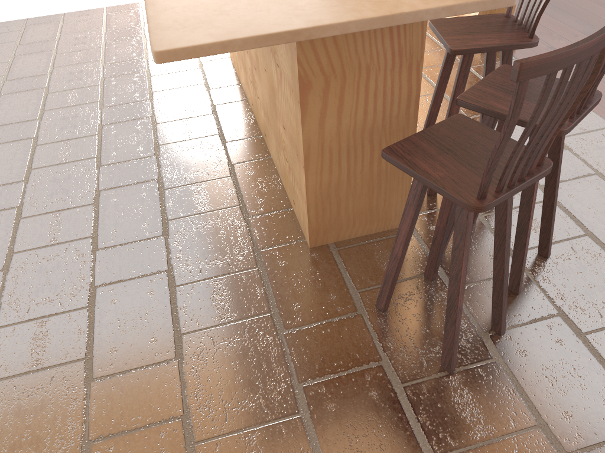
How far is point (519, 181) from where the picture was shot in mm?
1616

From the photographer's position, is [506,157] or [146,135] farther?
[146,135]

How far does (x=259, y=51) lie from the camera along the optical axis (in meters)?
2.88

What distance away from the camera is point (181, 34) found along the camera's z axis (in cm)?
161

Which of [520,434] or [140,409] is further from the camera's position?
[140,409]

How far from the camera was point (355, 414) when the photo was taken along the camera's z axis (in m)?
1.98

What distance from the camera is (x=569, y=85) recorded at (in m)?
1.35

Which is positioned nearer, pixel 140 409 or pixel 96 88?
pixel 140 409

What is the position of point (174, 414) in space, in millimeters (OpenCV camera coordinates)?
(-494, 730, 2025)

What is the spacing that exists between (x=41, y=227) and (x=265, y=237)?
4.21 feet

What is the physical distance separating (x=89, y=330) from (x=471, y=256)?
1.83 metres

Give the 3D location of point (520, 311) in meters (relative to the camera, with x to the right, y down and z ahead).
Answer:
(0.96, 0.38, 2.30)

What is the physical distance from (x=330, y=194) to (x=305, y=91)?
1.84ft

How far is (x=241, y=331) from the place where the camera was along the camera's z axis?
2.31 m

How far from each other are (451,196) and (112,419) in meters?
1.52

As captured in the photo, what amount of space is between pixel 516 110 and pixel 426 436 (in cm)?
122

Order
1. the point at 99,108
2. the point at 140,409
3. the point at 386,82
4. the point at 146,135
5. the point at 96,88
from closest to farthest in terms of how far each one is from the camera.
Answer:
1. the point at 140,409
2. the point at 386,82
3. the point at 146,135
4. the point at 99,108
5. the point at 96,88

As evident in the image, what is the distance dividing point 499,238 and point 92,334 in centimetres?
177

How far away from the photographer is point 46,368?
2219 millimetres

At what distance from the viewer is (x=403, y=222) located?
6.49 feet

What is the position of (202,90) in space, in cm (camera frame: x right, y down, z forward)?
(-78, -106, 409)

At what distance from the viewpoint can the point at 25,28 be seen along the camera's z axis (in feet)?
17.6

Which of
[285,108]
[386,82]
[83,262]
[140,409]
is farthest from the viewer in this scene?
[83,262]
